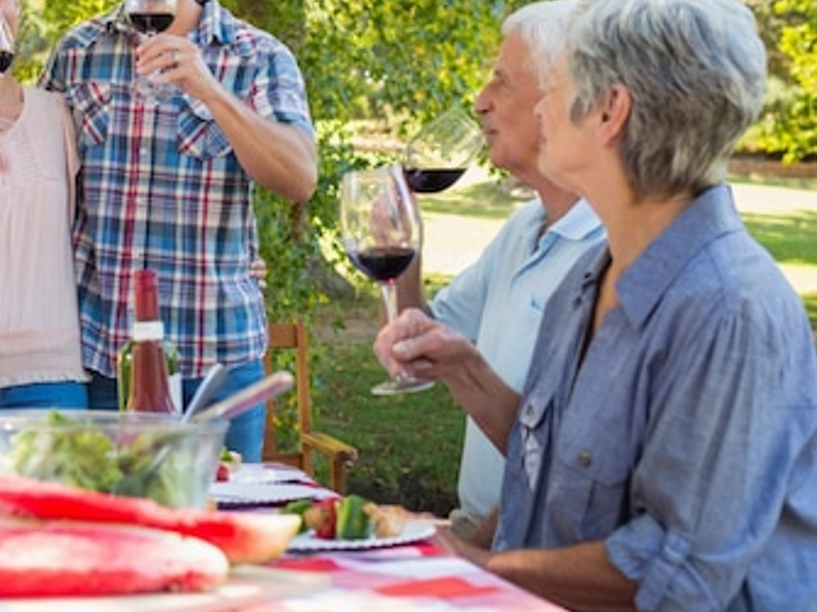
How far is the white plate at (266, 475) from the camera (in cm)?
298.1
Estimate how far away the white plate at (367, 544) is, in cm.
229.7
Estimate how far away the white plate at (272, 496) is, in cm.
269.7
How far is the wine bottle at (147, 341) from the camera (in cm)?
277.5
